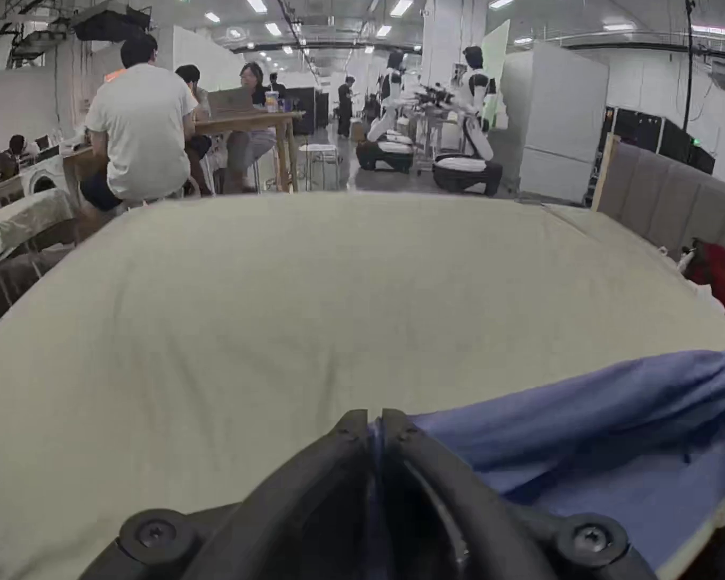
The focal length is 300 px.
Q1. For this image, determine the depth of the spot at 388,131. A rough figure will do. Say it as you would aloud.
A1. Twelve feet

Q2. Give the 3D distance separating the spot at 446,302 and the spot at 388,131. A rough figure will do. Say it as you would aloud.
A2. Twelve feet

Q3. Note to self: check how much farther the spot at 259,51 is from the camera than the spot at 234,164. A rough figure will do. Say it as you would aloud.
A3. Twelve feet

